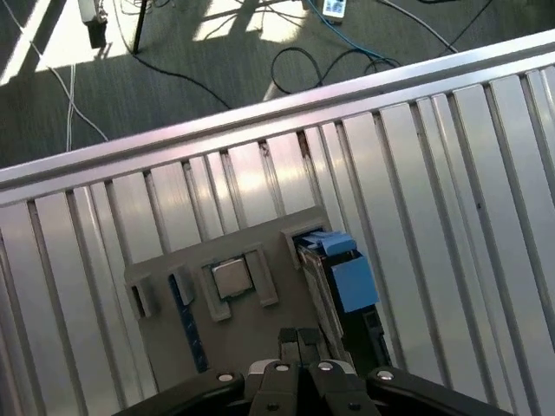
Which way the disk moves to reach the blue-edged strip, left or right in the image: left.
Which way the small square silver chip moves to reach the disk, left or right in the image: right.
